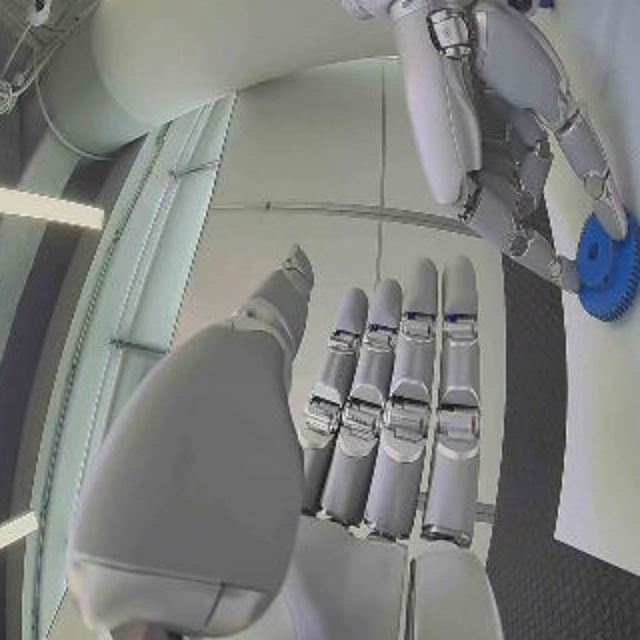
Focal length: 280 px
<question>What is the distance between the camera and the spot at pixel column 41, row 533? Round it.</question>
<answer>84 centimeters.</answer>
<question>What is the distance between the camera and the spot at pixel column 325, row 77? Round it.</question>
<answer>132 centimeters.</answer>
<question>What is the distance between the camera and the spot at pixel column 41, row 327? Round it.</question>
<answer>114 centimeters.</answer>
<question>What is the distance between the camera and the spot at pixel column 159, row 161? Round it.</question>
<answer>166 centimeters.</answer>
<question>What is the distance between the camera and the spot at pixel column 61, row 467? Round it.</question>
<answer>105 centimeters.</answer>
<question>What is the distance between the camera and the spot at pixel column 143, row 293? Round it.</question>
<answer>163 centimeters.</answer>
